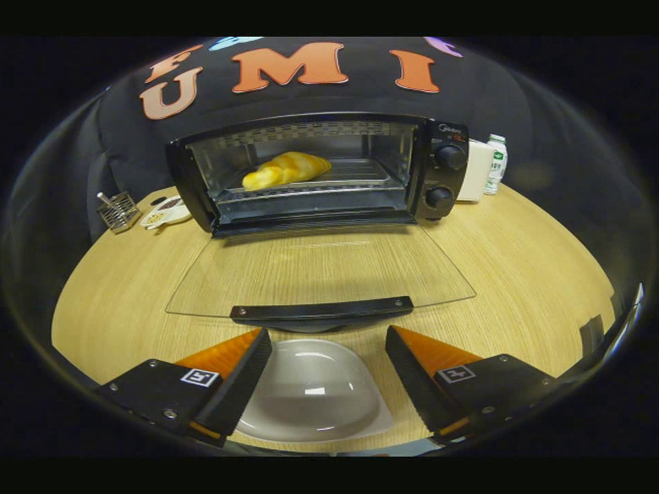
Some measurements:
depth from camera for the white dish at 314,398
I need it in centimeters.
12.8 centimeters.
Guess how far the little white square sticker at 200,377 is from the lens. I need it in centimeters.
6.9 centimeters.
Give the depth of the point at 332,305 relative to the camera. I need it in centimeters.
16.6 centimeters.
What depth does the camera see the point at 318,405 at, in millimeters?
122 millimeters.
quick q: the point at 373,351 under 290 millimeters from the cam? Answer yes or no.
Yes.
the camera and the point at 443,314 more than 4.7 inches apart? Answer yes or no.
Yes.
